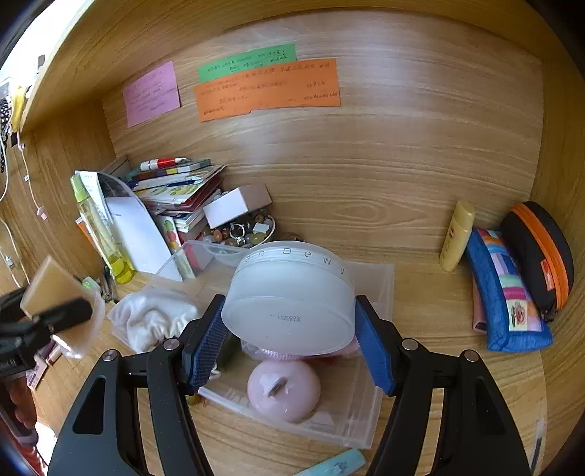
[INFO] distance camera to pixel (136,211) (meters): 0.26
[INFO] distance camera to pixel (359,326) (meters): 0.09
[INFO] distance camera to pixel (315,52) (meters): 0.20
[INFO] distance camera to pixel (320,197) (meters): 0.32
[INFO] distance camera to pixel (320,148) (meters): 0.28
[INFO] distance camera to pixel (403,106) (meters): 0.21
